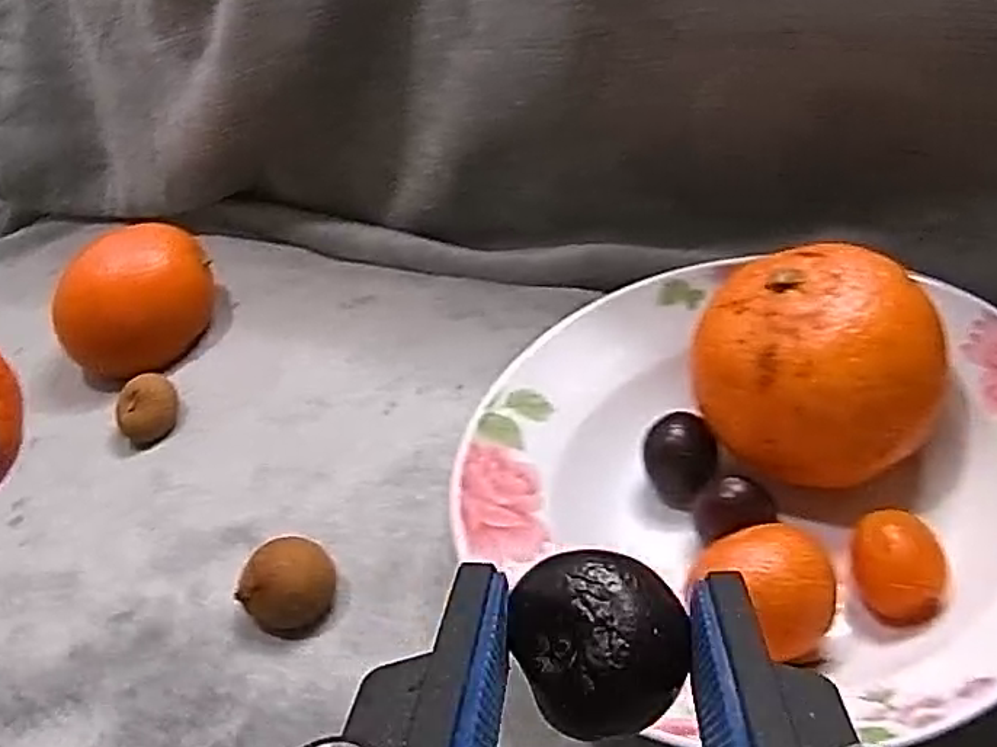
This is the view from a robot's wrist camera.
Rotate the picture 90 degrees clockwise: which edge, bottom or top, is the small brown fruit at pixel column 288, row 582 now closer to?
=> top
Would a person facing the camera see the small brown fruit at pixel column 288, row 582 to the right of the dark fruit at pixel column 595, row 621?
=> yes
For a time-of-flight sensor at the lens, would the small brown fruit at pixel column 288, row 582 or the dark fruit at pixel column 595, row 621 return its echo later? Answer the dark fruit at pixel column 595, row 621 or the small brown fruit at pixel column 288, row 582.
=> the small brown fruit
In a re-render with exponential distance fog, which would show weaker contrast, the small brown fruit at pixel column 288, row 582 or the dark fruit at pixel column 595, row 621?
=> the small brown fruit
